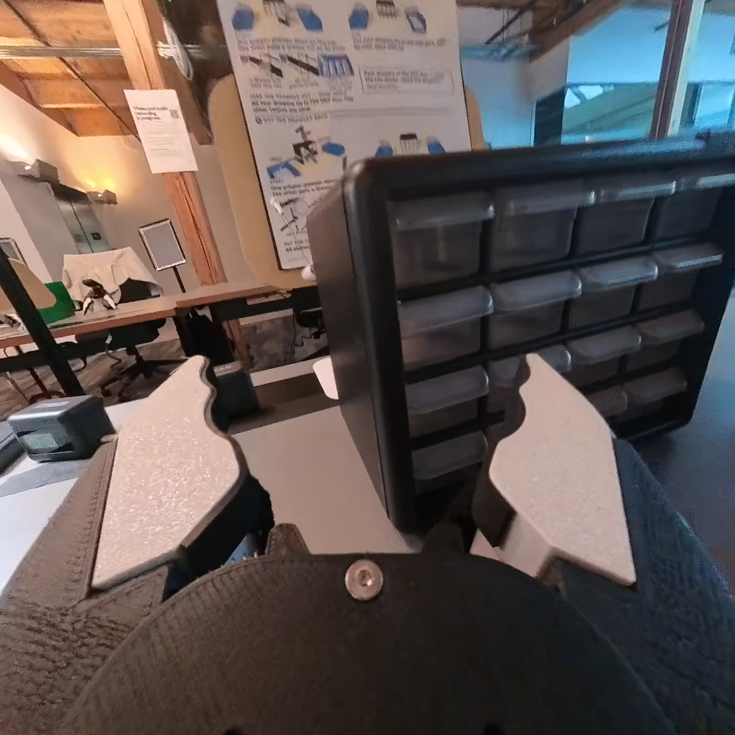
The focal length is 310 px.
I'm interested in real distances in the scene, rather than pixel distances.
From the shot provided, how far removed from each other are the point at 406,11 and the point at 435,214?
43.4 cm

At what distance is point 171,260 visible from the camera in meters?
2.328

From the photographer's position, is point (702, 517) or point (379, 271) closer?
point (379, 271)

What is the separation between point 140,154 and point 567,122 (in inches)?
256.13

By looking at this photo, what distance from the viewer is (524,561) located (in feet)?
0.206

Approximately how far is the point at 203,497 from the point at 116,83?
6.552m

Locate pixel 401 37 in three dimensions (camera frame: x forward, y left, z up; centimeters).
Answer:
(37.6, -4.2, 40.2)

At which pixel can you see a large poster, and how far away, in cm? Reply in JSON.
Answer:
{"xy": [350, 99], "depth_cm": 36.8}

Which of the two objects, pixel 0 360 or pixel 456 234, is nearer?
pixel 456 234

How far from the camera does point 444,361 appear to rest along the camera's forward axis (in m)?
0.180

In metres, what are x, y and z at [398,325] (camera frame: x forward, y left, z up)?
(0.148, -0.015, 0.020)

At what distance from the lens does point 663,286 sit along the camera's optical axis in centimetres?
21.1

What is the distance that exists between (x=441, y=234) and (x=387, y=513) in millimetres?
172

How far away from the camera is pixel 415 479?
0.200 m

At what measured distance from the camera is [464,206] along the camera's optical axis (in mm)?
139

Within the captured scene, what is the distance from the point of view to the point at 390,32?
372 mm

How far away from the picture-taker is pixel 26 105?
378.0 centimetres

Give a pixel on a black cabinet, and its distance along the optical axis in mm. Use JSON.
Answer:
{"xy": [358, 318], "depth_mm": 159}

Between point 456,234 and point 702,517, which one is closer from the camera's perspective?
point 456,234
